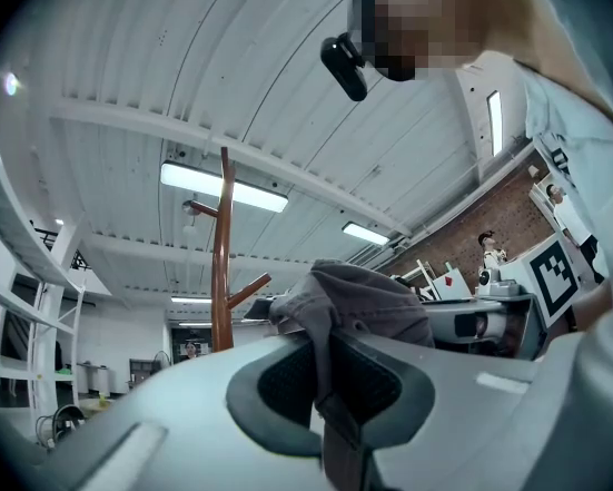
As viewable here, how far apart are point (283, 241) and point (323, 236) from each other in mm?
754

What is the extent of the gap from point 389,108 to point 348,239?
2528 mm

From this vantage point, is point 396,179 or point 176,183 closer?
point 176,183

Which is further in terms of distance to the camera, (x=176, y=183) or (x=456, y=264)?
(x=456, y=264)

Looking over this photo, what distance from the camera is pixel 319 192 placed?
192.8 centimetres

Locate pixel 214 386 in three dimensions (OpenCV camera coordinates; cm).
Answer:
(-4.3, 6.4, 5.9)

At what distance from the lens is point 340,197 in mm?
2080

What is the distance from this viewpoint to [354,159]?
185.5 centimetres

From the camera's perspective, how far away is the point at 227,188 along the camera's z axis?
412mm

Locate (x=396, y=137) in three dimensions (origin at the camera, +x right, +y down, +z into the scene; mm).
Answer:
(1063, -1319, 1647)

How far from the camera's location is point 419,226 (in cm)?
349.1

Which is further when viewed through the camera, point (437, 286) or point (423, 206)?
point (423, 206)

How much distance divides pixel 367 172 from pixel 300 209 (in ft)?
3.535

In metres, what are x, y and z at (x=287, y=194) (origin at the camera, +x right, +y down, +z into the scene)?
(-0.249, -0.659, 2.115)

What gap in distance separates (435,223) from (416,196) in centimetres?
92.4

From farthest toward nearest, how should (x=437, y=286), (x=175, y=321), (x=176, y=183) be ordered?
(x=175, y=321) → (x=437, y=286) → (x=176, y=183)

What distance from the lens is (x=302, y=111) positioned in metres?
1.307

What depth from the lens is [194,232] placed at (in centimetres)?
185.0

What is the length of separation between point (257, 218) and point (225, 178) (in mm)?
2026

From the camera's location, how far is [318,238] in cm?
317.1

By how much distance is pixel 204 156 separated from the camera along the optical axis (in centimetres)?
121.6

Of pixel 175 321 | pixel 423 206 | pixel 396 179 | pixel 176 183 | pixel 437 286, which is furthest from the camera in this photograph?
pixel 175 321

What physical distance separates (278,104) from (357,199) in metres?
1.631
